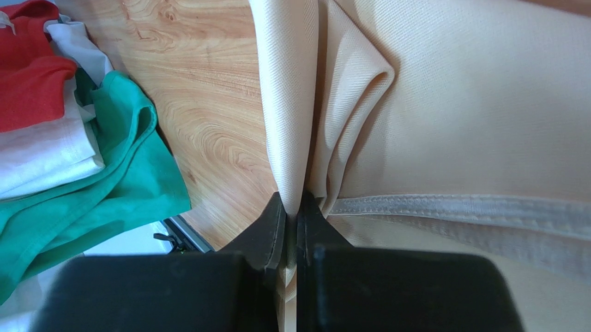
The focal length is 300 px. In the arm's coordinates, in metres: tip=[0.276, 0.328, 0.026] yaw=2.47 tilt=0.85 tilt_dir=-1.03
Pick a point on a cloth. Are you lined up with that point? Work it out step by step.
Cloth: pixel (35, 72)
Where the gripper would land, going straight down: (309, 187)
Offset right in the picture ≈ -0.284 m
Offset up in the picture ≈ 0.015 m
Picture right, in the arm's axes = (cos(yaw), sin(yaw)) = (cos(2.47), sin(2.47)) = (-0.783, 0.622)
Picture up, in the arm's axes = (-sin(yaw), cos(yaw)) = (-0.622, -0.783)
Move = offset right × picture right + offset up × picture up = -0.284 × (-0.783, 0.622) + 0.015 × (-0.622, -0.783) = (0.213, -0.188) m
Goal = tip + move = (0.276, 0.328) + (0.213, -0.188) = (0.489, 0.140) m
Distance to move = √(0.213² + (-0.188)²) = 0.284 m
Lined up (within 0.02 m)? 0.284 ≥ 0.02, so no
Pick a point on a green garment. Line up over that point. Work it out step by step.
Green garment: pixel (58, 222)
Where the gripper would land, going straight down: (309, 187)
Offset right in the picture ≈ -0.221 m
Offset up in the picture ≈ -0.106 m
Picture right, in the arm's axes = (cos(yaw), sin(yaw)) = (cos(2.47), sin(2.47)) = (-0.783, 0.622)
Picture up, in the arm's axes = (-sin(yaw), cos(yaw)) = (-0.622, -0.783)
Move = offset right × picture right + offset up × picture up = -0.221 × (-0.783, 0.622) + (-0.106) × (-0.622, -0.783) = (0.239, -0.054) m
Goal = tip + move = (0.276, 0.328) + (0.239, -0.054) = (0.515, 0.274) m
Distance to move = √(0.239² + (-0.054)²) = 0.245 m
Lined up before the move (within 0.02 m)? 0.245 ≥ 0.02, so no
